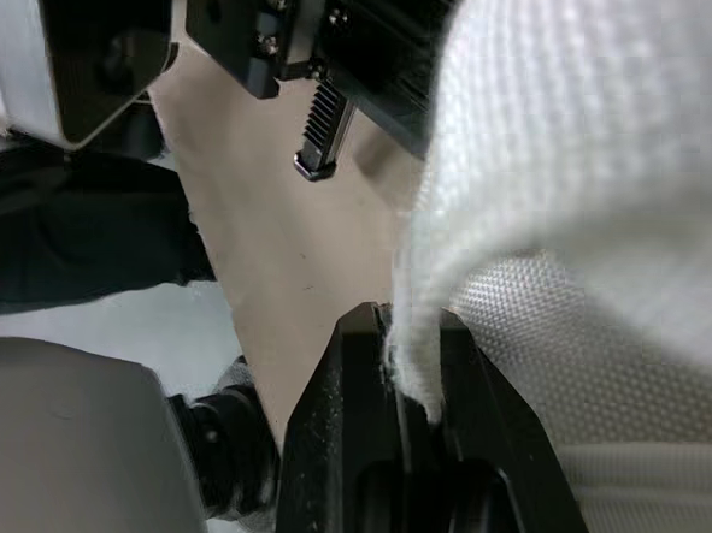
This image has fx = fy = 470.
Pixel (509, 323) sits 9 cm from the camera.
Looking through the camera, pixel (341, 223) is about 17 cm away.
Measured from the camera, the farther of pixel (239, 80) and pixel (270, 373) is pixel (270, 373).
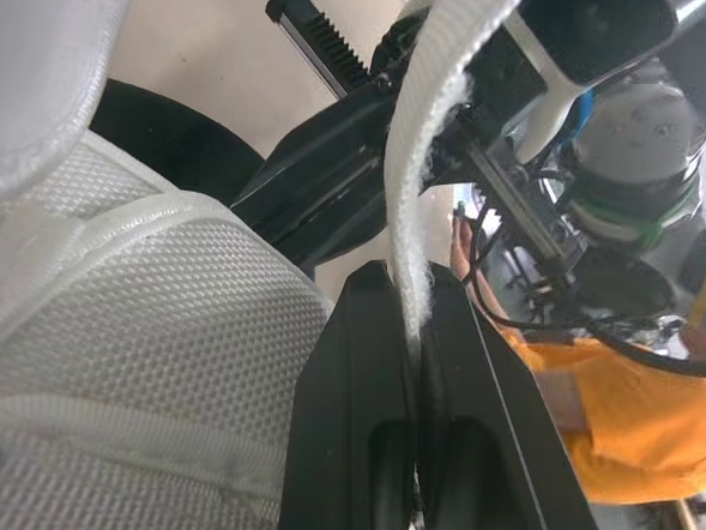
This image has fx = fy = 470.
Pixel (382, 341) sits 6 cm from the camera.
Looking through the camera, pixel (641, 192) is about 22 cm away.
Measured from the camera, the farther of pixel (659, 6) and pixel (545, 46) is pixel (545, 46).
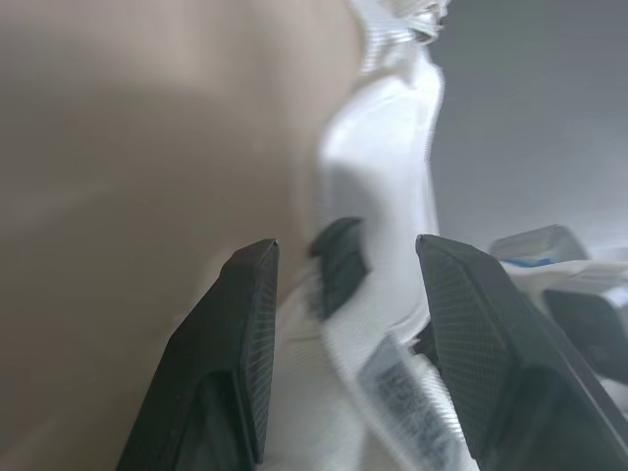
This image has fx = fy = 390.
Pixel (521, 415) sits 6 cm from the camera.
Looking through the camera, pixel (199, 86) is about 11 cm away.
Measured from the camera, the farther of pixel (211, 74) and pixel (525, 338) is pixel (211, 74).
